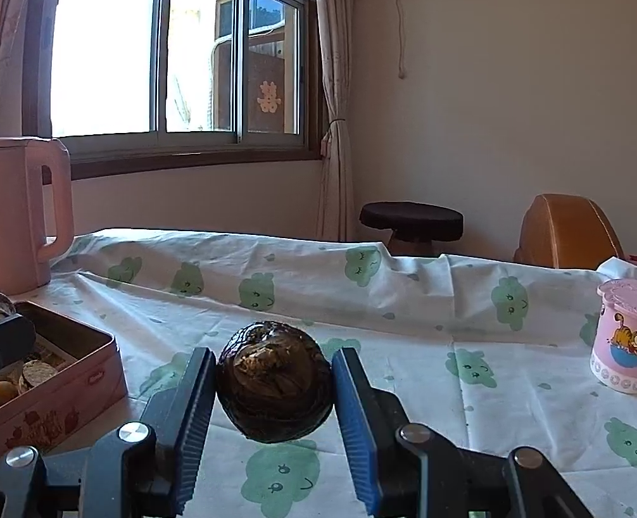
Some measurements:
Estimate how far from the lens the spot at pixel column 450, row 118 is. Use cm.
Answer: 224.7 cm.
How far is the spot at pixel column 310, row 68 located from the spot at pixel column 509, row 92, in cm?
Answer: 125.0 cm.
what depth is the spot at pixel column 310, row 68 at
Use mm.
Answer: 2232 mm.
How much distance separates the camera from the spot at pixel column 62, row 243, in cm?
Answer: 43.5 cm.
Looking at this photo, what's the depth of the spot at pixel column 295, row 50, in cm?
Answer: 216.1 cm.
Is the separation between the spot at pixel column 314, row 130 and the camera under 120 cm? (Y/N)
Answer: N.
